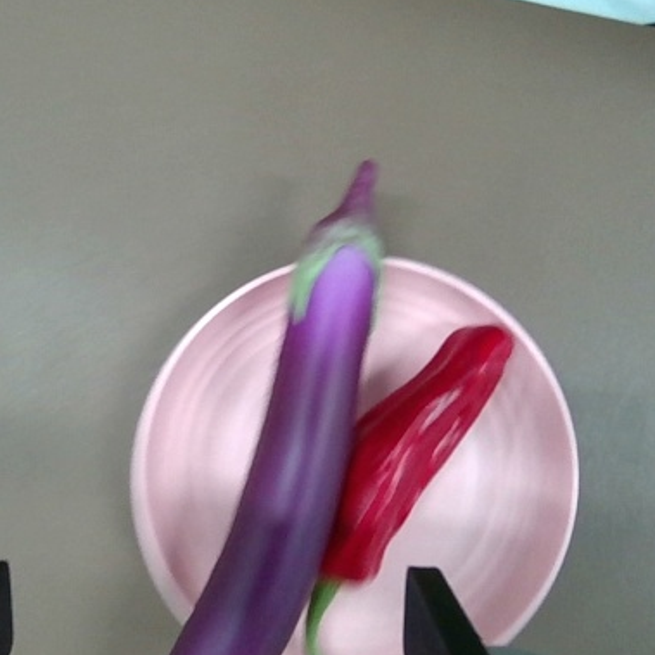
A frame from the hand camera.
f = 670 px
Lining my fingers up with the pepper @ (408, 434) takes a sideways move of 3.1in right.
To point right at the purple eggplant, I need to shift 0.2in right and 2.2in down.
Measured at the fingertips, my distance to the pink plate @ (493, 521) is 7.7in.
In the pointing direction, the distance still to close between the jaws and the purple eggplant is 3.8in.
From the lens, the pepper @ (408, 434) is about 11.3in away.
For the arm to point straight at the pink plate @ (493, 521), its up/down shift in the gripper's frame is 1.2in down.
